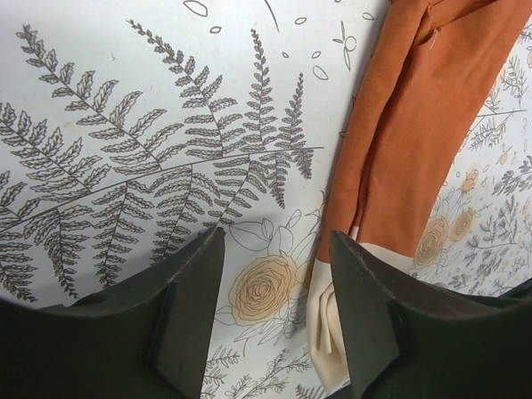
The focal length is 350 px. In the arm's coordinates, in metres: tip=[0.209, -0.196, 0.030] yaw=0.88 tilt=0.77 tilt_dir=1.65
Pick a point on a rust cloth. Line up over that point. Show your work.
Rust cloth: pixel (450, 31)
Spot straight below the gripper: (255, 224)
Error right in the picture ~ 0.106 m
Error up in the picture ~ 0.085 m
Picture right, in the arm's axes = (cos(yaw), sin(yaw)) = (cos(0.88), sin(0.88)) = (0.637, 0.771)
Picture up, in the arm's axes = (-sin(yaw), cos(yaw)) = (-0.771, 0.637)
Move = error right * picture right + error up * picture up = 0.106 * (0.637, 0.771) + 0.085 * (-0.771, 0.637) = (0.002, 0.136) m
Target = tip + move = (0.209, -0.196) + (0.002, 0.136) = (0.211, -0.060) m
Distance to move = sqrt(0.002**2 + 0.136**2) = 0.136 m
Lined up before the move (within 0.02 m)? 0.136 >= 0.02, so no
